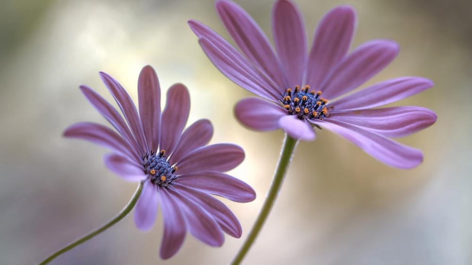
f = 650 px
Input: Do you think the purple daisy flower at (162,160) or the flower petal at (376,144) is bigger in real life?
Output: The purple daisy flower
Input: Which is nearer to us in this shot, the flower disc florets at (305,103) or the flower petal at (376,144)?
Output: The flower petal
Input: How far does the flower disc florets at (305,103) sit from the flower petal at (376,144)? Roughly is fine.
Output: 3 cm
